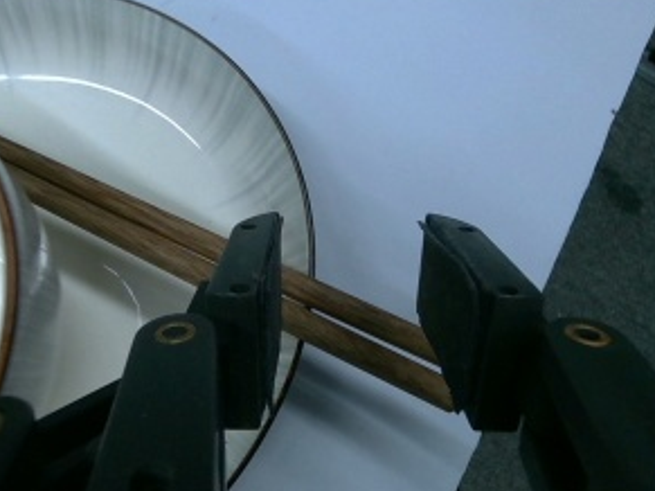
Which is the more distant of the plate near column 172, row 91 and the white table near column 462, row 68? white table
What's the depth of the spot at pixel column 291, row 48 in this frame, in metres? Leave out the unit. 0.190
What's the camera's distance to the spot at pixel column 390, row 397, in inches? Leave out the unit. 6.2
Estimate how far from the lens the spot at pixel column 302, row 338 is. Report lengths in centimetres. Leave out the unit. 13.1
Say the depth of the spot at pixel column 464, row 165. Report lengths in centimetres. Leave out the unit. 18.5
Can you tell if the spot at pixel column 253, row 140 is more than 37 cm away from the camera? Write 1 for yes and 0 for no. 0
